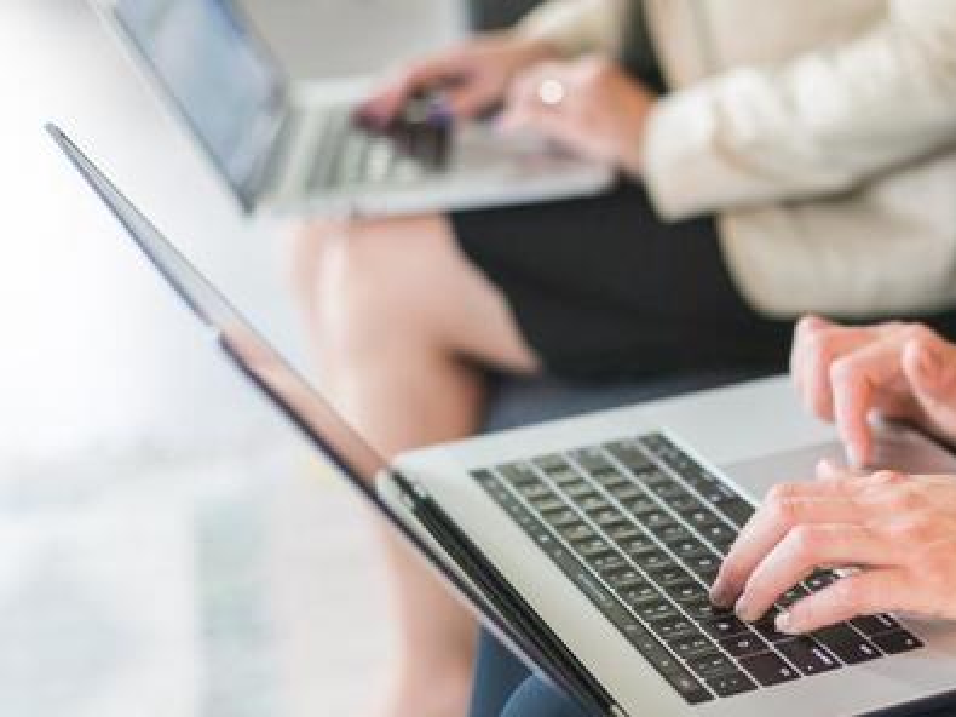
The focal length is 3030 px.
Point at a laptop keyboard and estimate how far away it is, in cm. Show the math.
Pixel: (671, 565)
Endpoints: (511, 463), (826, 672)
Apparent size = √((826 − 511)² + (672 − 463)²) = 378 px
True size ≈ 17.4 cm
Distance = focal length × true size ÷ apparent size = 3030 × 17.4 ÷ 378 = 139.5 cm
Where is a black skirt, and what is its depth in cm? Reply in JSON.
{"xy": [647, 291], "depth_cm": 194.4}
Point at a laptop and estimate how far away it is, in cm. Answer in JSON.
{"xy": [649, 553], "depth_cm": 139.3}
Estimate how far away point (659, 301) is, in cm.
194.1
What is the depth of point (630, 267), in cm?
195.3
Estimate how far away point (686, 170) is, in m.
1.932
